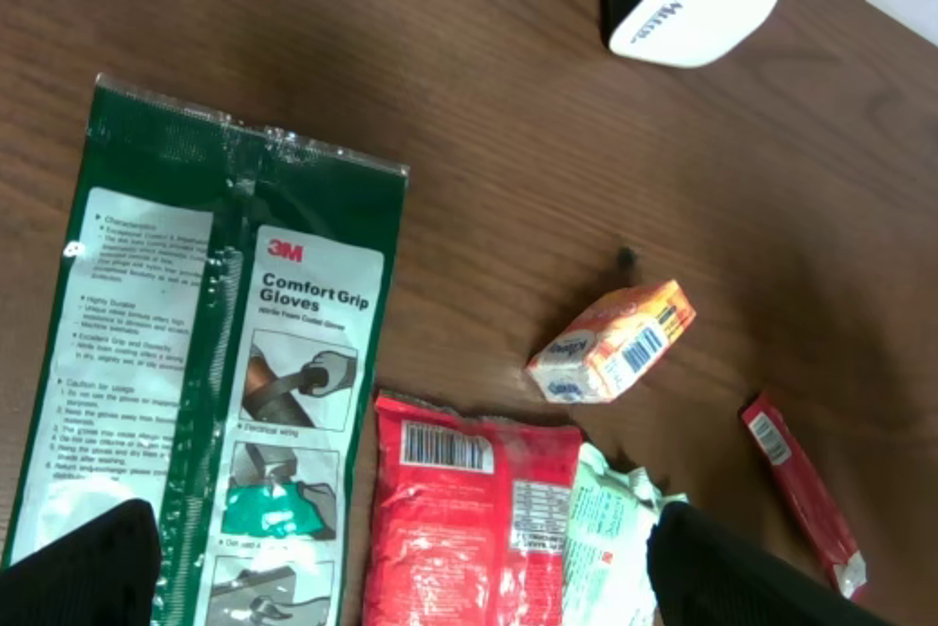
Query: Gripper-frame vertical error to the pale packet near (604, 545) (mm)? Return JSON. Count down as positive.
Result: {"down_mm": 156}
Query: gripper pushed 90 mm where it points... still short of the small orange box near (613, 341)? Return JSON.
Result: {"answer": true}
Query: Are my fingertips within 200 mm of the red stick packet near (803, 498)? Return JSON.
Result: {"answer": false}
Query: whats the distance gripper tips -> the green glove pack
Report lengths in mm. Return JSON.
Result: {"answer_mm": 171}
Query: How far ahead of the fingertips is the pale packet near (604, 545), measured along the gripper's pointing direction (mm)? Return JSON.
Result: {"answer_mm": 146}
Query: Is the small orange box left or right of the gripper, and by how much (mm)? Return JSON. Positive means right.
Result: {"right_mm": 101}
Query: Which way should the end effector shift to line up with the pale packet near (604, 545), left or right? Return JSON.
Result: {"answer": "right"}
